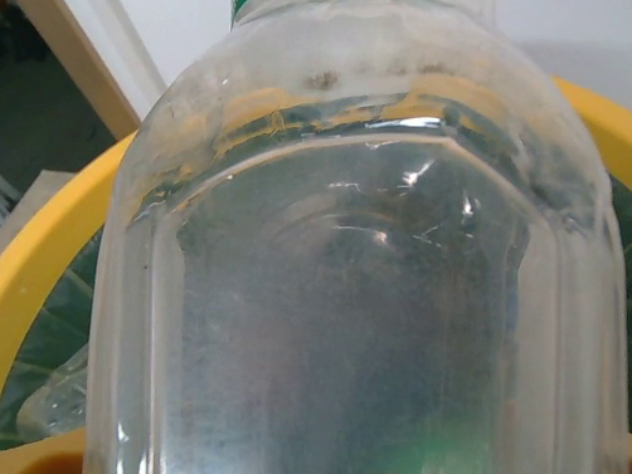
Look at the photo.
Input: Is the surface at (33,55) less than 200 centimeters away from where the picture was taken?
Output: no
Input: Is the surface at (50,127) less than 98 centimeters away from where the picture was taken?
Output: no
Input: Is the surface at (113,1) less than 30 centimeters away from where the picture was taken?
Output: no
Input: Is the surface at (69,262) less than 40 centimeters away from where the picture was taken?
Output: yes
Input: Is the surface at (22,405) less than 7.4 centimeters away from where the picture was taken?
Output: no
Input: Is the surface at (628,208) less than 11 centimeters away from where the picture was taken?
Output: no
